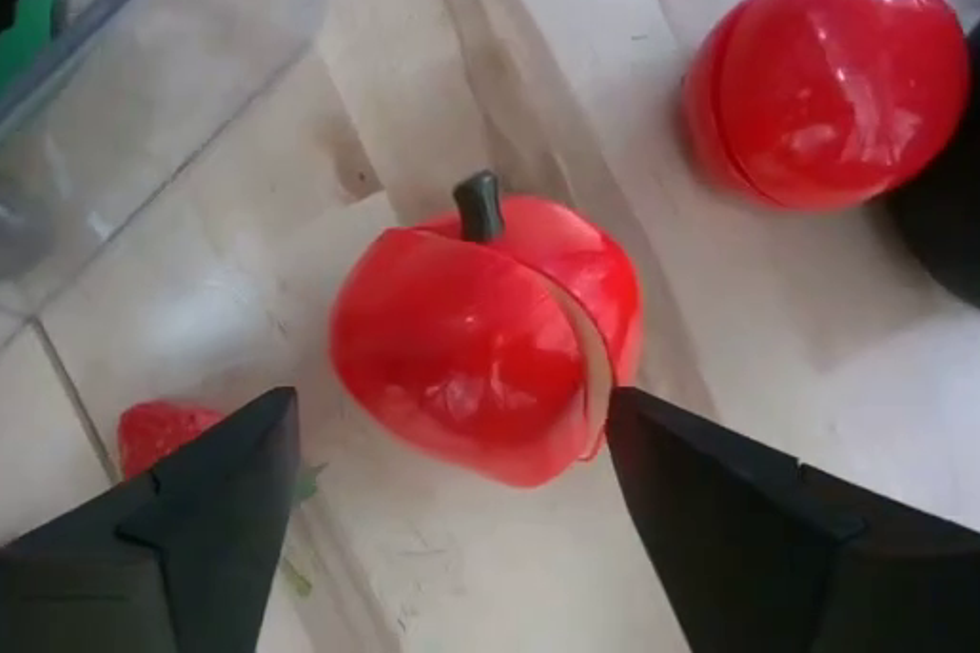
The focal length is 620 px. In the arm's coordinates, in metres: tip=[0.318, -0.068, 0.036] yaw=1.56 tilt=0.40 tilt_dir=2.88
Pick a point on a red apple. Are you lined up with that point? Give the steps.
Red apple: at (482, 351)
Where the gripper would land: (472, 414)
Offset right in the picture ≈ 0.001 m
Offset up in the picture ≈ 0.012 m
Picture right, in the arm's axes = (cos(yaw), sin(yaw)) = (cos(1.56), sin(1.56)) = (0.011, 1.000)
Picture up, in the arm's axes = (-sin(yaw), cos(yaw)) = (-1.000, 0.011)
Move = offset right × picture right + offset up × picture up = 0.001 × (0.011, 1.000) + 0.012 × (-1.000, 0.011) = (-0.012, 0.001) m
Goal = tip + move = (0.318, -0.068) + (-0.012, 0.001) = (0.306, -0.067) m
Distance to move = √((-0.012)² + 0.001²) = 0.012 m
Lined up (within 0.02 m)? 0.012 < 0.02, so yes
